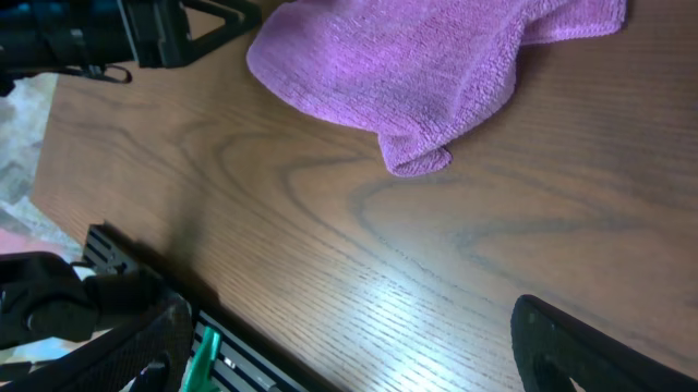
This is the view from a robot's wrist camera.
Input: fingertips to the cloth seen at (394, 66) under 20 cm? True or false?
Output: false
